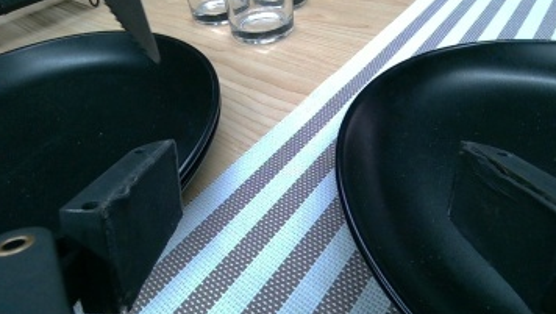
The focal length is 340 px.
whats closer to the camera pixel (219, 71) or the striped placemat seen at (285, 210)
striped placemat seen at (285, 210)
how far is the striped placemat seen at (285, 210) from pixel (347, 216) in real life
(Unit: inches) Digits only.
1.8
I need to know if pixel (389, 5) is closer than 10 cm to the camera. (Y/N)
N
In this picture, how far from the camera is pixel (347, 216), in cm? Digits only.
12.7
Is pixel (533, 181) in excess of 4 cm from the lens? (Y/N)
Y
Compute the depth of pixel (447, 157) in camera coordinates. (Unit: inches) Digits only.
6.6
